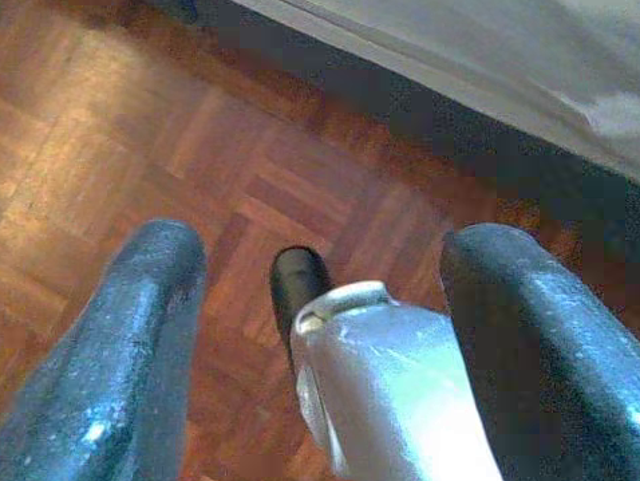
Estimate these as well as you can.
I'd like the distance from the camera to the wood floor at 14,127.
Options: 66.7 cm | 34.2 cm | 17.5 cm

66.7 cm

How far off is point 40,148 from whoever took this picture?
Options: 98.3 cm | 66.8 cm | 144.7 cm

66.8 cm

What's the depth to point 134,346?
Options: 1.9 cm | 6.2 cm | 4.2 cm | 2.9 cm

6.2 cm

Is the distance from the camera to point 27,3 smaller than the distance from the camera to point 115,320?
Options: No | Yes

No

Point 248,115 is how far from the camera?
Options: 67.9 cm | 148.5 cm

67.9 cm

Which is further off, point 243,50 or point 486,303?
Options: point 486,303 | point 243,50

point 243,50

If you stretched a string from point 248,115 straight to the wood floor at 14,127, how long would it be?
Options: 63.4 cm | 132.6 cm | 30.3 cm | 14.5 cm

30.3 cm

